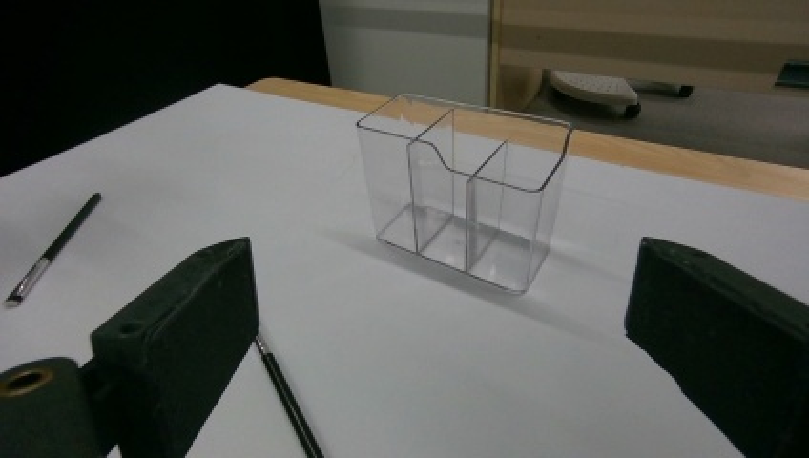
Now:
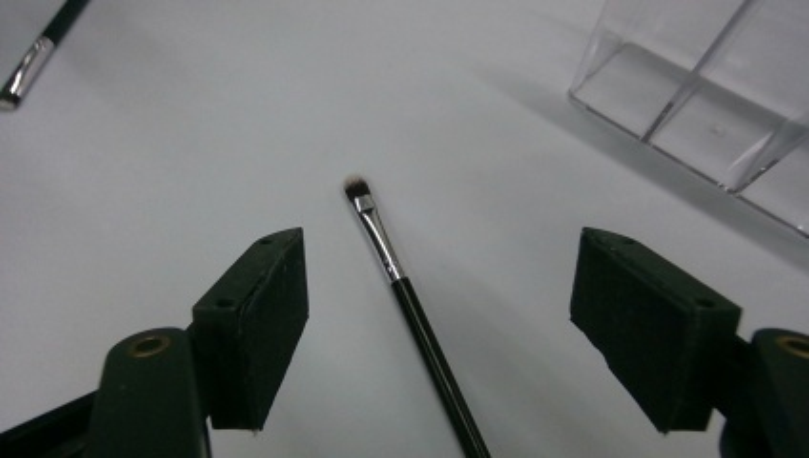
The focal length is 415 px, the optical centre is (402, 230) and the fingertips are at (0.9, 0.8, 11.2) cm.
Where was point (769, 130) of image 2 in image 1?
[483, 236]
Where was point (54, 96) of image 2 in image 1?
[46, 292]
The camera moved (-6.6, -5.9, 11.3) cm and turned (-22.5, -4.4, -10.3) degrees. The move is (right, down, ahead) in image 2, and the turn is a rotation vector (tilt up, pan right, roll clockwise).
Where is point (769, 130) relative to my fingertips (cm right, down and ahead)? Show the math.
Match in image 1: (483, 236)
Lens distortion: small
With the camera's turn undone = (483, 236) rotated by (22.5, 4.4, 10.3) degrees = (537, 84)
Shift in x = 537 - 769 = -232 px
Pixels from centre = 537 - 402 = 135 px
Depth = (focal length * move right - pixels from centre * move ahead) / shift = (415 * (-6.6) - 135 * 11.3) / (-232) = (-2739 - 1525.5) / (-232) = -4264.5 / (-232) = 18.4 cm
Right of the camera = (x - centre x) * depth / focal length = (769 - 402) * 18.4 / 415 = 16.3 cm
Down from the camera = (y - centre y) * depth / focal length = (130 - 230) * 18.4 / 415 = -4.4 cm
Offset = (right, down, depth) - fingertips = (16.3, -4.4, 18.4) - (0.9, 0.8, 11.2) = (15.4, -5.2, 7.2) cm
Would the fingertips close on that exact spot? no
